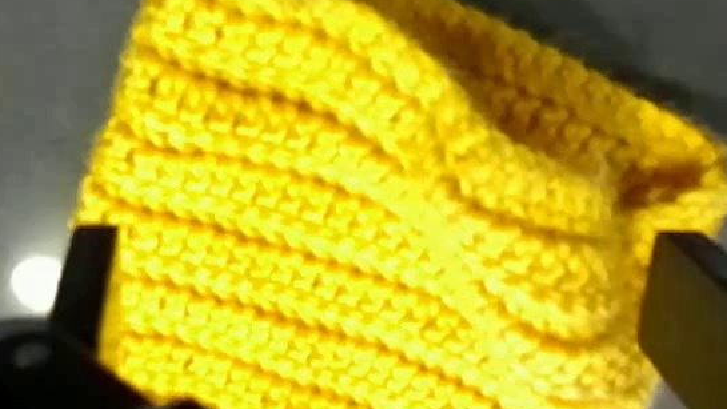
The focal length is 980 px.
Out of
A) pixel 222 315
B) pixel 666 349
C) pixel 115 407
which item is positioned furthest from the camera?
pixel 222 315

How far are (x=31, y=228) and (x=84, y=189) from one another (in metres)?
0.041

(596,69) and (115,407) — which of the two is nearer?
(115,407)

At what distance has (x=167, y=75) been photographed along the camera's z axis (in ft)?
0.733

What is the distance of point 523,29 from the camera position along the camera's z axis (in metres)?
0.247

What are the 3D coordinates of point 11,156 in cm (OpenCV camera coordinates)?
(-10.1, -1.4, 27.0)

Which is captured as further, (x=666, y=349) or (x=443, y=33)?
(x=443, y=33)

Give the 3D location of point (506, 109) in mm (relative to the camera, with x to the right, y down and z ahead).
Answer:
(33, -22, 236)

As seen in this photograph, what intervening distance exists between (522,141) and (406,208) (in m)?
0.041

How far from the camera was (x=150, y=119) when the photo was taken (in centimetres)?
23.0

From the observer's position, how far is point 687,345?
6.23 inches

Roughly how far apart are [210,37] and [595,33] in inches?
3.77

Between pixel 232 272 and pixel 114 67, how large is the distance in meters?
0.064

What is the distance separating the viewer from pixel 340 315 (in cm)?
27.3

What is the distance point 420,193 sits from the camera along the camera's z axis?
22.4 cm

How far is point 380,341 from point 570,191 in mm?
88

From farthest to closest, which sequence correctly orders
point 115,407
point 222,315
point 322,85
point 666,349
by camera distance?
1. point 222,315
2. point 322,85
3. point 666,349
4. point 115,407

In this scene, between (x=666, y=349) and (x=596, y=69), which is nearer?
(x=666, y=349)

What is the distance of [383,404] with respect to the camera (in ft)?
0.969

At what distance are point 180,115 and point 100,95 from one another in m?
0.041

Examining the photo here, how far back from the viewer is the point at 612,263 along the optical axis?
0.234 metres

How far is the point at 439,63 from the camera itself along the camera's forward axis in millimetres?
204

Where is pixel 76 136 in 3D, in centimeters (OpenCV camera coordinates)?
(-8.0, -1.9, 26.6)
